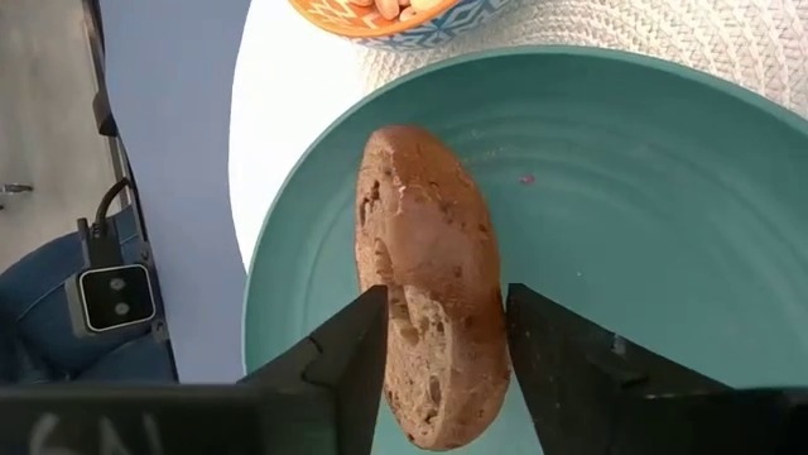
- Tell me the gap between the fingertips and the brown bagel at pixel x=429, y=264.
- About 1.8cm.
